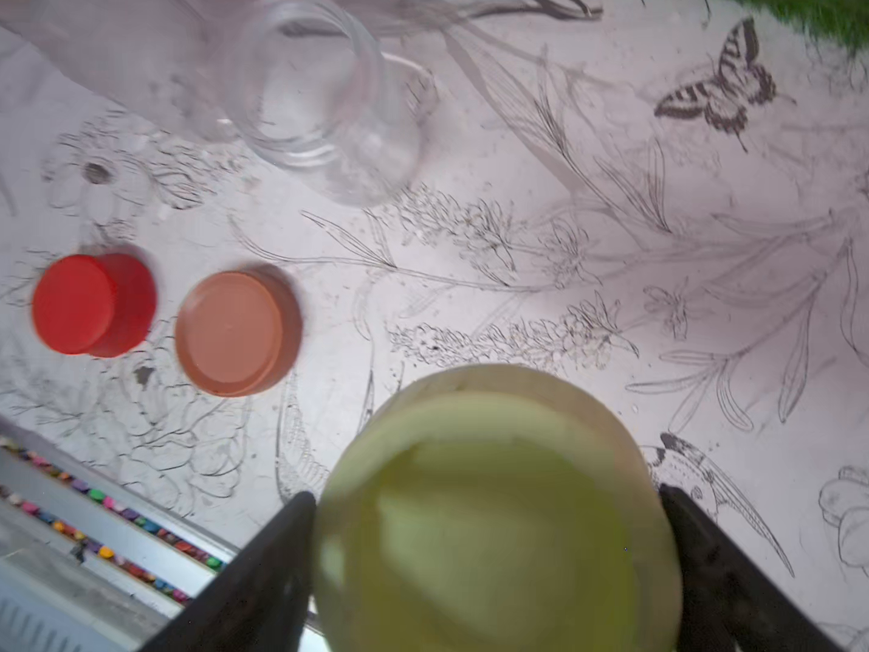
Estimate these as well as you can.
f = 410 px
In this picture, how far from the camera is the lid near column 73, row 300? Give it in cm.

Close to 28.3 centimeters.

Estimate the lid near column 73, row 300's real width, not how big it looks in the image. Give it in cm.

Looks like 6.3 centimeters.

